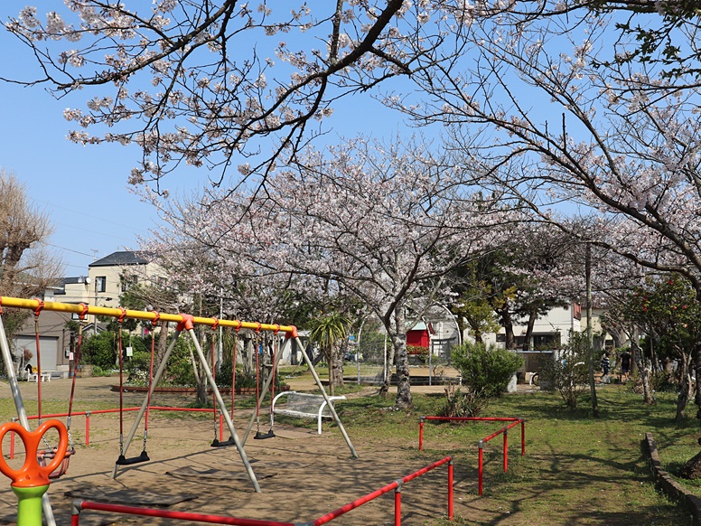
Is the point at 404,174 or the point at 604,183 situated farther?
the point at 404,174

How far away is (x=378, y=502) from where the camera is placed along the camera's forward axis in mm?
8382

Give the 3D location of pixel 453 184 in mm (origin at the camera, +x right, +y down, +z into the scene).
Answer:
(1294, -977, 8851)

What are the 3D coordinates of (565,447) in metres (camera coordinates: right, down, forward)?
(3.83, 3.28, 12.50)

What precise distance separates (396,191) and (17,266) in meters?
17.5

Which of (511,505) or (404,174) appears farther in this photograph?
(404,174)

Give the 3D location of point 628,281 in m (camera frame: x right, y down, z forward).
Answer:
(7.77, 0.52, 19.60)

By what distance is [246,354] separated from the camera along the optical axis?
94.5 feet

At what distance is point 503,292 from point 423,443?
19648 millimetres

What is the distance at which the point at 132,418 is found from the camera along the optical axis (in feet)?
59.5

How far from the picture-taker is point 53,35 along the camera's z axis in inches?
238

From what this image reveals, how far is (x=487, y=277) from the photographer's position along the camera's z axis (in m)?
34.1

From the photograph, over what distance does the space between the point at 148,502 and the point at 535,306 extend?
2869cm

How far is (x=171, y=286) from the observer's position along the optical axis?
2482cm

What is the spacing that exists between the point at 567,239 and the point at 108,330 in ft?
128

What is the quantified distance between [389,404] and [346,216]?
5312 millimetres

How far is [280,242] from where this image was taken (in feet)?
64.6

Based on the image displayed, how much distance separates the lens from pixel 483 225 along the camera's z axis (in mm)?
9634

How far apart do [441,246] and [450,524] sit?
43.8ft

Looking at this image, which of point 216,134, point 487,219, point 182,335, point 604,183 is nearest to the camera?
point 216,134

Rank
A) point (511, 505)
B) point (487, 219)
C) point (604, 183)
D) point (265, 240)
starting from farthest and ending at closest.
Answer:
point (265, 240), point (487, 219), point (604, 183), point (511, 505)

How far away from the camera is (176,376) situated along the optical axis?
88.6 feet

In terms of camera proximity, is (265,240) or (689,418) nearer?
(689,418)
